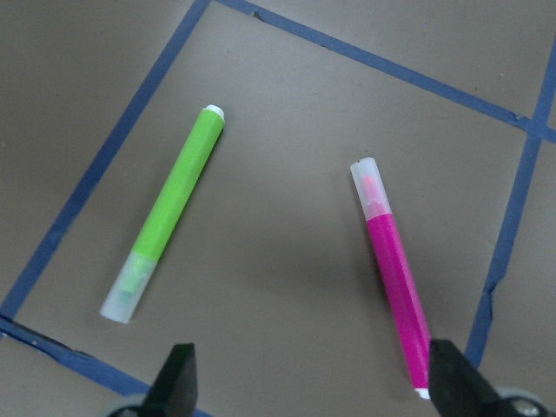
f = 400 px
Prompt: What's the depth to the point at [400, 386]?
A. 21.6 cm
B. 12.5 cm
C. 37.4 cm
Response: A

Prompt: what is distance of the point at [222, 111] to the camera
A. 55.1 cm
B. 25.6 cm
C. 118.8 cm
Response: B

Prompt: Quick check: how far is the point at [122, 275] from the point at [222, 111]?
A. 16.5 cm
B. 11.6 cm
C. 8.1 cm
D. 5.7 cm
Response: B

Prompt: Measure the straight-line distance from the point at [302, 216] to the point at [52, 198].
A. 14.6 cm
B. 23.7 cm
C. 38.5 cm
Response: A

